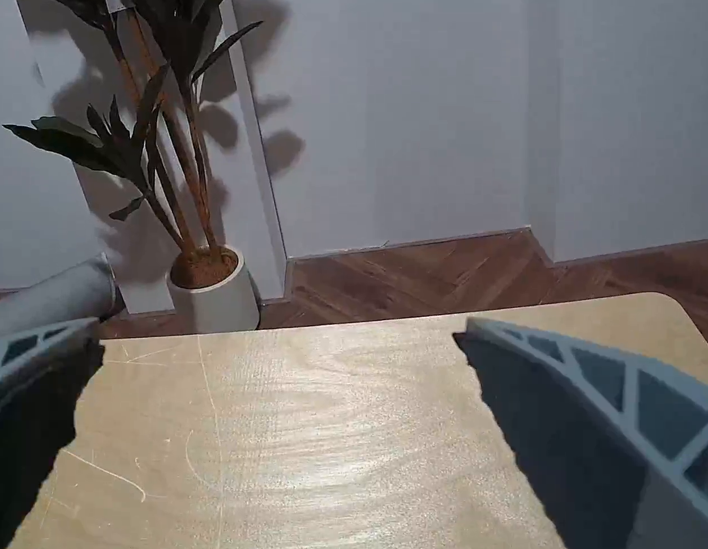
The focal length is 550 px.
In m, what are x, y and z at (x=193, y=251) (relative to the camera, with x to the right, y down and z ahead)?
(-0.421, -0.049, 1.441)

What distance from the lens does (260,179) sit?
150.4 cm

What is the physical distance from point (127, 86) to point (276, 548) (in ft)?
3.748

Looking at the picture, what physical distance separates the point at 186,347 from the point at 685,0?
1.424m

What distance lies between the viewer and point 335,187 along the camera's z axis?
1.702 meters

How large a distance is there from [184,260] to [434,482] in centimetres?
125.9

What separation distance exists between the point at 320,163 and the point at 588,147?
75.0 centimetres

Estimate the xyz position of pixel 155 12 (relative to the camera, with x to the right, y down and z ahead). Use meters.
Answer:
(-0.426, -0.558, 1.082)

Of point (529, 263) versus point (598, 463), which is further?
point (529, 263)

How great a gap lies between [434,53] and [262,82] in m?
0.491

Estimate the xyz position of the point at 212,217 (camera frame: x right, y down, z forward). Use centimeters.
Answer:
(-39.1, -14.6, 151.3)

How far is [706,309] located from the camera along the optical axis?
141.6 cm

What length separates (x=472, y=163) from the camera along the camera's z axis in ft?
5.484

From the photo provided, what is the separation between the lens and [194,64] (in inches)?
46.83

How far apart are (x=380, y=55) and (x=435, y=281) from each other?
0.669m

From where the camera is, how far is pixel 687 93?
4.499 ft

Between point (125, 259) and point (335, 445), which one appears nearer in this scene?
point (335, 445)

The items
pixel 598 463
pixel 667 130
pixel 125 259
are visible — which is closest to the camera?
pixel 598 463

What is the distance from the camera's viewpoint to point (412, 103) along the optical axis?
1550 millimetres

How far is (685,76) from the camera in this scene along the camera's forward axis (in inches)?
52.78

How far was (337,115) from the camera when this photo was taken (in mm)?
1562

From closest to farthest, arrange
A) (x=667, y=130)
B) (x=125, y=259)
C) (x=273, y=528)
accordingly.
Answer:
(x=273, y=528) → (x=667, y=130) → (x=125, y=259)

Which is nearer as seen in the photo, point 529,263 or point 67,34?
point 67,34
